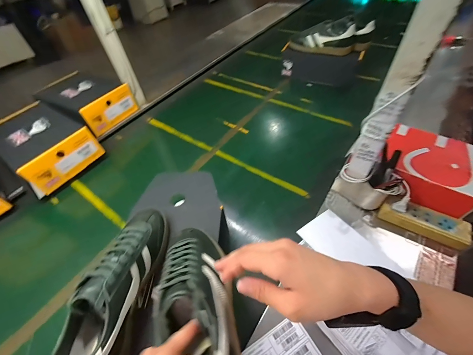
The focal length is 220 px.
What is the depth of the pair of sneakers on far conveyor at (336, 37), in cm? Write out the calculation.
Edges: (285, 46), (375, 28)
Physical size ~ 36.1 cm
Size in the image = sqrt((375 - 285)**2 + (46 - 28)**2) = 92 px
Distance from the camera = focal length * physical size / size in the image = 220 * 36.1 / 92 = 86.3 cm
